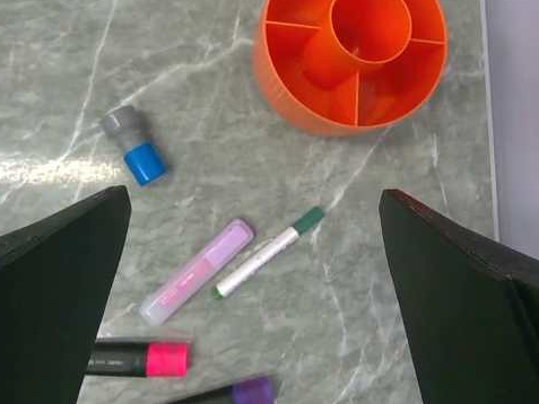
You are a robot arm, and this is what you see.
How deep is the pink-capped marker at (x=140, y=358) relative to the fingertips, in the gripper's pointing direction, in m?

Approx. 0.016m.

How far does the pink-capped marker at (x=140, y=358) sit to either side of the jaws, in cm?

My estimate is 10.1cm left.

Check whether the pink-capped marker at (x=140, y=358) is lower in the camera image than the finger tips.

Yes.

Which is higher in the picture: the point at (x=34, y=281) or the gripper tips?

In the picture, the gripper tips appear higher than the point at (x=34, y=281).

